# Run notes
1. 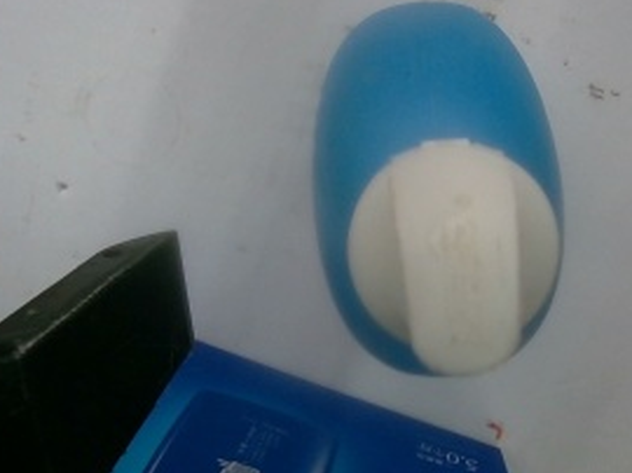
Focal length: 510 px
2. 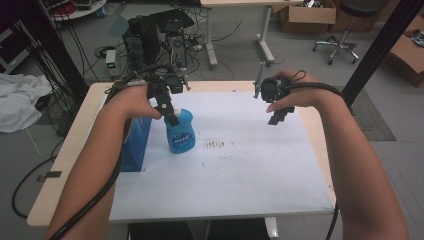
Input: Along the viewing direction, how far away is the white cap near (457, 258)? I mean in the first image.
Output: About 0.070 m
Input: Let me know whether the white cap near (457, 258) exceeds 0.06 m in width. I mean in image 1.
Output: No
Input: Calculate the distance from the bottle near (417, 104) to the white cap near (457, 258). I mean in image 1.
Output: About 0.035 m
